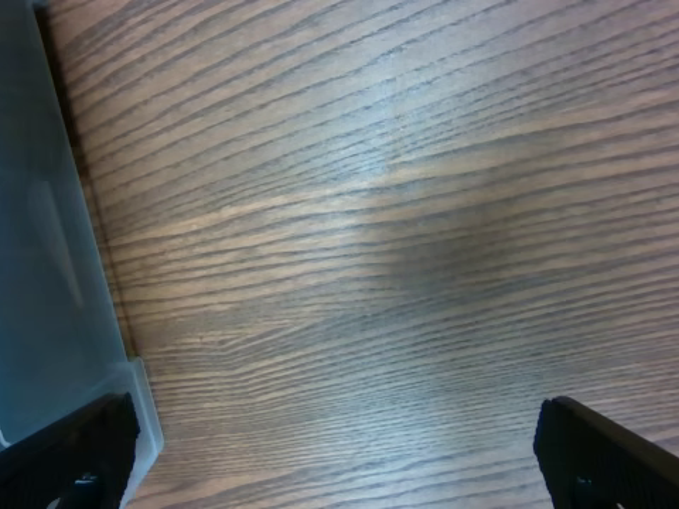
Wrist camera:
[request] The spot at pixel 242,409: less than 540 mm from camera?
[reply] yes
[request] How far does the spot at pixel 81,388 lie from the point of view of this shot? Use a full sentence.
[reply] Looking through the camera, the spot at pixel 81,388 is about 244 mm away.
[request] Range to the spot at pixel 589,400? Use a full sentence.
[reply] The distance between the camera and the spot at pixel 589,400 comes out to 236 mm.
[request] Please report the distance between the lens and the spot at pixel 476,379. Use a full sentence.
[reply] The distance between the camera and the spot at pixel 476,379 comes out to 245 mm.
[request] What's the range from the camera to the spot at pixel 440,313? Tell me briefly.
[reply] The depth of the spot at pixel 440,313 is 240 mm.
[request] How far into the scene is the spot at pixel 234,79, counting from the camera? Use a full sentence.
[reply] Along the camera's viewing axis, the spot at pixel 234,79 is 232 mm out.
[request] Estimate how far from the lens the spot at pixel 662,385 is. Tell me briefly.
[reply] The depth of the spot at pixel 662,385 is 227 mm.
